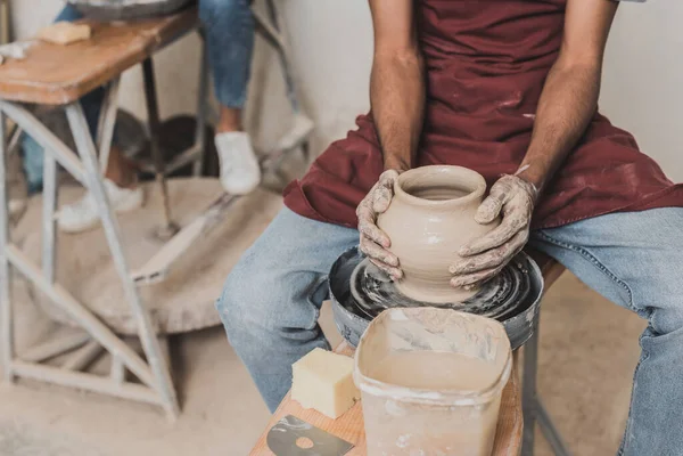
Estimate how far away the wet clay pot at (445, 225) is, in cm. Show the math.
Edge pixels: (437, 165), (437, 303)
Actual size ≈ 19.5 cm
Apparent size = 303 - 165 = 138 px
Focal length ≈ 730 px
Distance = focal length * actual size / apparent size = 730 * 19.5 / 138 = 103.2 cm
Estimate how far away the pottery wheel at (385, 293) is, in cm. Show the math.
Edge pixels: (350, 291), (531, 288)
Actual size ≈ 26.5 cm
Apparent size = sqrt((531 - 350)^2 + (291 - 288)^2) = 181 px
Distance = focal length * actual size / apparent size = 730 * 26.5 / 181 = 106.9 cm
